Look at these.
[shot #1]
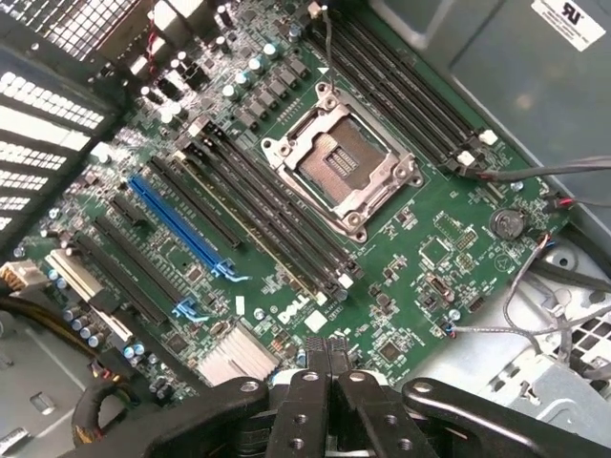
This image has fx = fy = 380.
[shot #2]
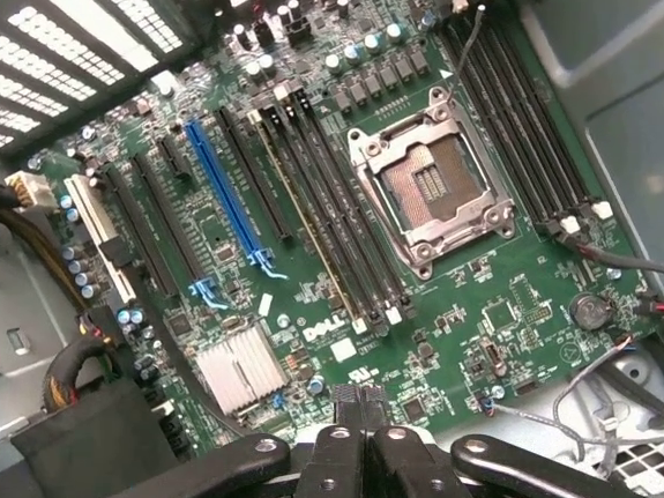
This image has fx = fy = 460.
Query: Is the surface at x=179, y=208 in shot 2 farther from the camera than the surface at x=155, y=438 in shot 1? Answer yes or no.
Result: Yes.
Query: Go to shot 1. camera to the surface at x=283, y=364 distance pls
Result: Approximately 27.9 cm.
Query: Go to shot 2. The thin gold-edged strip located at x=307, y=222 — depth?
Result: Approximately 26.6 cm.
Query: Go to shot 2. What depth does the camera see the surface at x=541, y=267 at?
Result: Approximately 27.8 cm.
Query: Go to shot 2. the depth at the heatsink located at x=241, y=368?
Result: Approximately 27.8 cm.
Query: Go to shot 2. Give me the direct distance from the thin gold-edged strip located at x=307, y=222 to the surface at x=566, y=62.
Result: Approximately 17.5 cm.
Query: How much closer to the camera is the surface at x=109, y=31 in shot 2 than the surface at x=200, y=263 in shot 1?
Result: 4.2 cm.
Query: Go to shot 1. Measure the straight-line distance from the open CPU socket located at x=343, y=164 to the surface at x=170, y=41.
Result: Approximately 14.9 cm.
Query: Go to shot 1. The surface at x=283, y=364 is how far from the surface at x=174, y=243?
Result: Approximately 12.1 cm.
